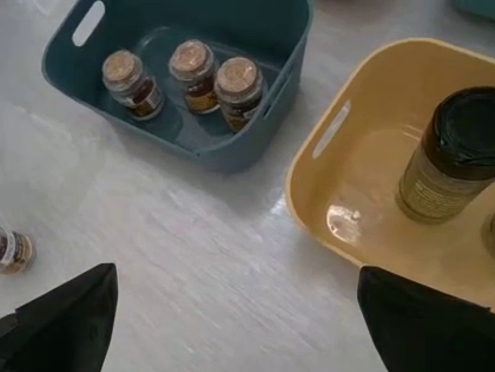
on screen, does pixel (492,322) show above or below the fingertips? below
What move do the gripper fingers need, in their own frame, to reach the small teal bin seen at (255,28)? right by 3.5cm / up by 8.9cm / forward by 26.7cm
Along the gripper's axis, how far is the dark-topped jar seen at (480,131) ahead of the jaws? approximately 9.1cm
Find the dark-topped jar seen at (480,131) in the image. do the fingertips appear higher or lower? lower
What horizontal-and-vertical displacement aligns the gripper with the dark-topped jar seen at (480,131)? right by 12.4cm / up by 2.8cm
